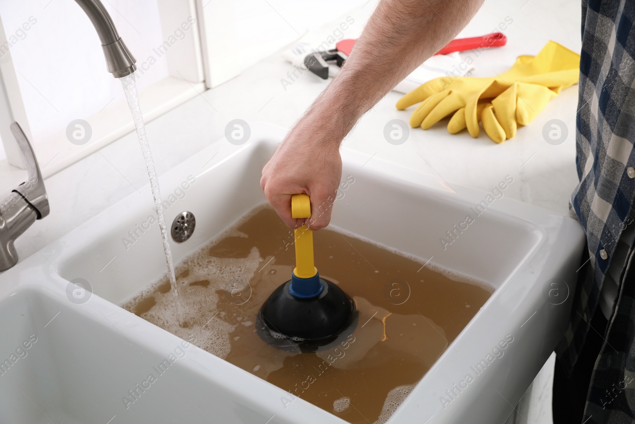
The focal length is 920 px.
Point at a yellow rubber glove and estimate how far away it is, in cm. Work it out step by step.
Location: (482, 90)
Opposite edges: (411, 116), (578, 60)
Span in the image = √((578 - 411)² + (116 - 60)²) = 176 px
Physical span ≈ 26.0 cm
Depth = focal length × physical span / span in the image = 920 × 26.0 / 176 = 135.9 cm
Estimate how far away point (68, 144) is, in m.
1.25
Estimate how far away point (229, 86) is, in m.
1.46
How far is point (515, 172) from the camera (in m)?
1.22
